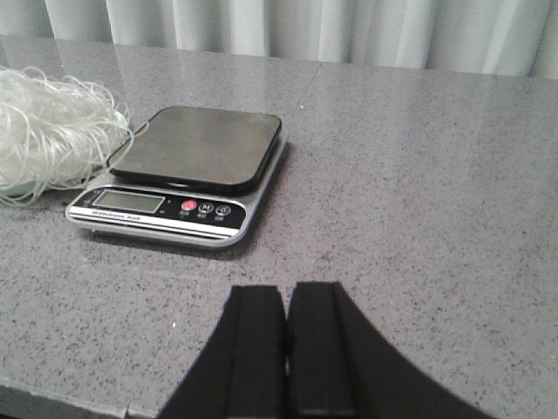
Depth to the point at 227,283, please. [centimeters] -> That's 31.2 cm.
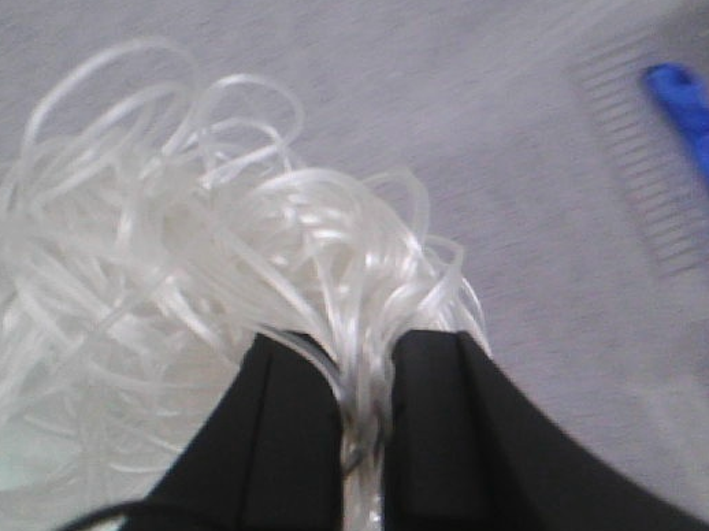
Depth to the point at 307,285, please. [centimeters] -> That's 13.7 cm.
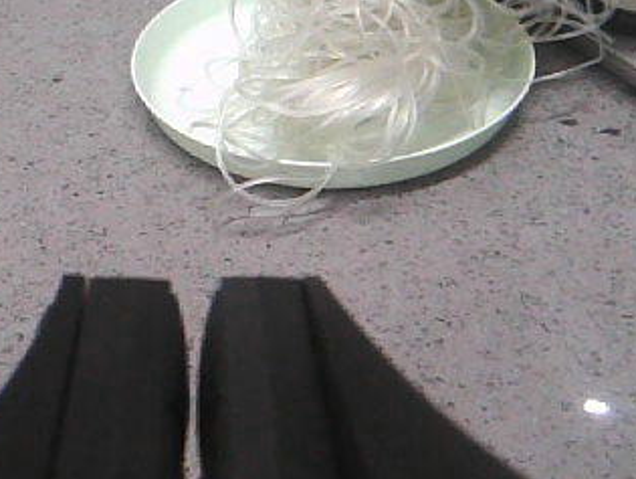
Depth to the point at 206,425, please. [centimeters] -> That's 9.7 cm.
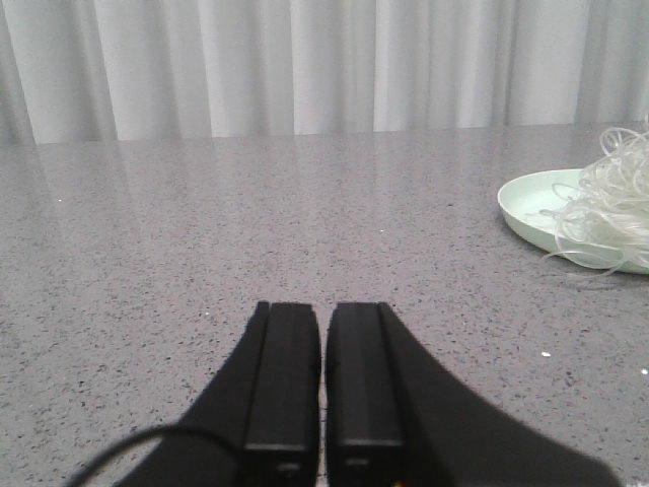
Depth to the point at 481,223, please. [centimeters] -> That's 41.8 cm.
